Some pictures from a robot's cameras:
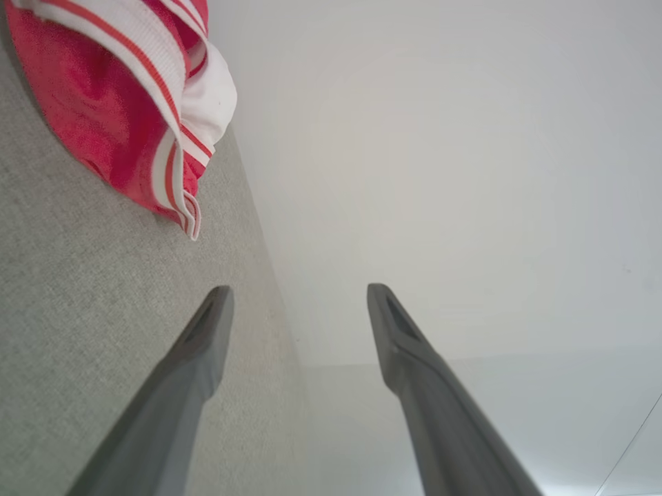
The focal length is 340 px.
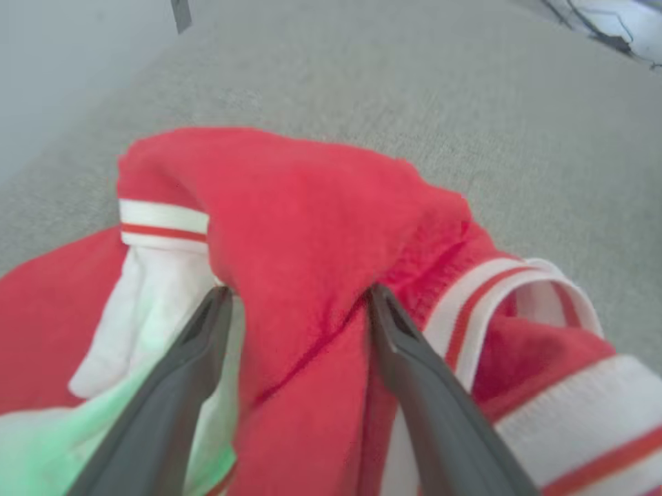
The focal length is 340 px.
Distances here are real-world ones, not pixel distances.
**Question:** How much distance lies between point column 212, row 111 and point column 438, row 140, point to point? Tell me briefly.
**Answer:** Close to 152 mm.

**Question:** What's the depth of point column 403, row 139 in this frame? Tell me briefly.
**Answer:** Somewhere near 223 mm.

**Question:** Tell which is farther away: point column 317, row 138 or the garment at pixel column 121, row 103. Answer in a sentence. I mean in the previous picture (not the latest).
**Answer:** Point column 317, row 138, it's more distant.

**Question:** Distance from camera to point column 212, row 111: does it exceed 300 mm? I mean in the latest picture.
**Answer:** no

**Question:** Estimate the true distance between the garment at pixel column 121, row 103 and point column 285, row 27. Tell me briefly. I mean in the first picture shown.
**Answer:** Looks like 396 mm.

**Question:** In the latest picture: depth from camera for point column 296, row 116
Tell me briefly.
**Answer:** 223 mm or so.

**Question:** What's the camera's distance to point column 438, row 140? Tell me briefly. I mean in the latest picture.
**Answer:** Looks like 227 mm.

